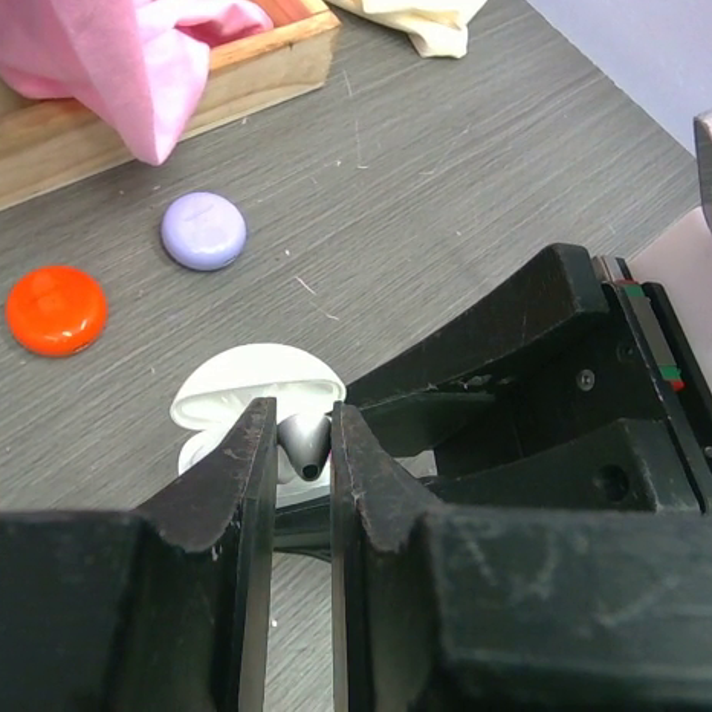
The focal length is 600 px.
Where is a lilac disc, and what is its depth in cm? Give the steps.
Location: (203, 229)
Endpoints: (162, 231), (245, 231)
Span in the image = 245 - 162 = 83 px
Physical span: about 4.7 cm
Depth = focal length * physical span / span in the image = 600 * 4.7 / 83 = 34.0 cm
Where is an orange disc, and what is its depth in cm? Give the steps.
Location: (57, 303)
Endpoints: (22, 344), (90, 276)
Span in the image = sqrt((90 - 22)^2 + (344 - 276)^2) = 96 px
Physical span: about 4.9 cm
Depth = focal length * physical span / span in the image = 600 * 4.9 / 96 = 30.6 cm
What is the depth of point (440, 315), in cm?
38.0
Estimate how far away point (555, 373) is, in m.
0.159
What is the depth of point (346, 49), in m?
0.468
